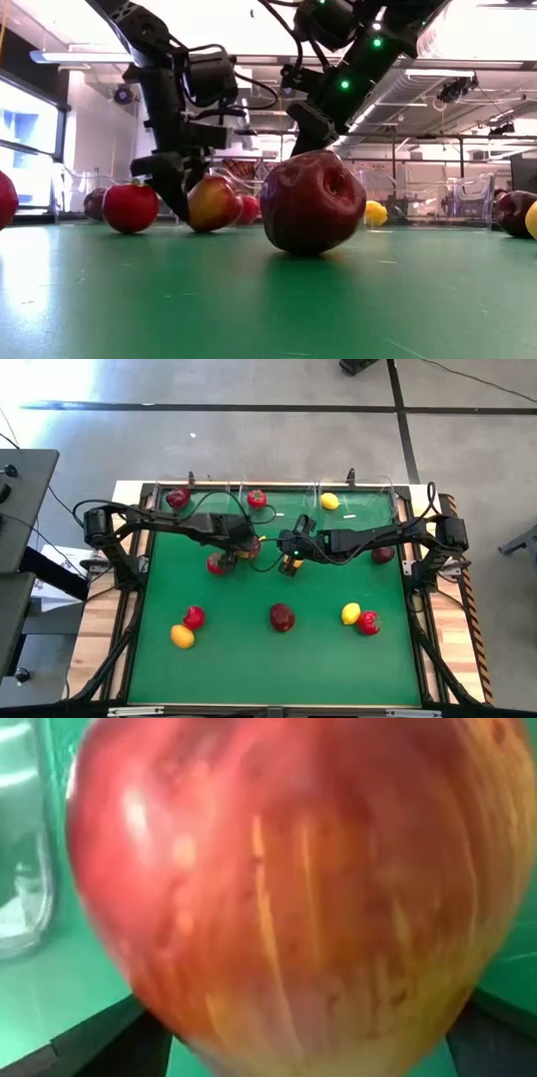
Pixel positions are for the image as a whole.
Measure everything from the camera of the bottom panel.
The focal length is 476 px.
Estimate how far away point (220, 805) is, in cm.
6.0
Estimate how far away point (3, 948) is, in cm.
15.7
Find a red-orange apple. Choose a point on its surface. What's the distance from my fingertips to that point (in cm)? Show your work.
Where the fingertips would meet: at (315, 1008), depth ≈ 11.0 cm
Red-orange apple: at (297, 878), depth ≈ 5.9 cm
Forward = object depth − fingertip depth = 5.9 − 11.0 = -5.1 cm
Right of the fingertips ≈ -0.7 cm
Down from the fingertips ≈ -2.5 cm
Straight-line distance = √(forward² + right² + down²) = √((-5.1)² + (-0.7)² + (-2.5)²) = 5.7 cm
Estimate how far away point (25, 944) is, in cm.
15.4
